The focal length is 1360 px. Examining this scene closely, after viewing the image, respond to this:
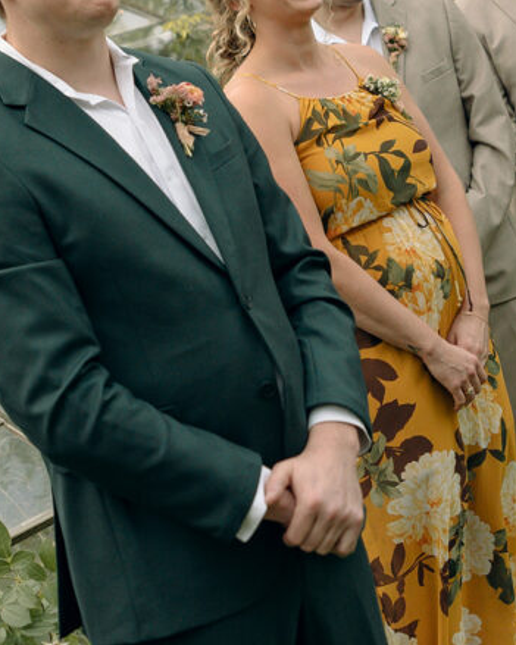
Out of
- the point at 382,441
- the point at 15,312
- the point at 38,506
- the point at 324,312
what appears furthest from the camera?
the point at 38,506

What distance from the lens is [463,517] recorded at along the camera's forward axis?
132 inches

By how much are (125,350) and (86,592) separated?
0.40 meters

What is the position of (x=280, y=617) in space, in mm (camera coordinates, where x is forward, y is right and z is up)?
(2290, 35, -487)

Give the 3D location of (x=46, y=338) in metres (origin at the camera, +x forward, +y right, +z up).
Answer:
(2.07, -0.32, -0.02)

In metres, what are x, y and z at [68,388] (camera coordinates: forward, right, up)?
(2.07, -0.29, -0.10)

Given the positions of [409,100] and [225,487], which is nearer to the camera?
[225,487]

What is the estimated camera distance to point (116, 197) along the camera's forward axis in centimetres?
220

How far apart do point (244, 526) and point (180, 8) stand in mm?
4698

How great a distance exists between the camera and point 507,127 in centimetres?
380

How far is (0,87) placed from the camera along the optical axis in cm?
225

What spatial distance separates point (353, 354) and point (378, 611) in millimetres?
450

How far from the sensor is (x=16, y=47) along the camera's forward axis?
2.34 m

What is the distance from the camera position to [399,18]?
147 inches

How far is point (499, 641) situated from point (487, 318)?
2.62 feet

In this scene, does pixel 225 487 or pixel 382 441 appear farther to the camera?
pixel 382 441

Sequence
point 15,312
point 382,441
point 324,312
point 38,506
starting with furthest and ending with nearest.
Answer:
point 38,506, point 382,441, point 324,312, point 15,312

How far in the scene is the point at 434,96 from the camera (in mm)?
3725

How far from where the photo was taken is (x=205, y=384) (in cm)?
223

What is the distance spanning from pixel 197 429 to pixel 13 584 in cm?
106

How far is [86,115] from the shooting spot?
2274mm

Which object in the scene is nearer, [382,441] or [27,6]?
[27,6]

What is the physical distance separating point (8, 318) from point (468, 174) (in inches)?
77.8
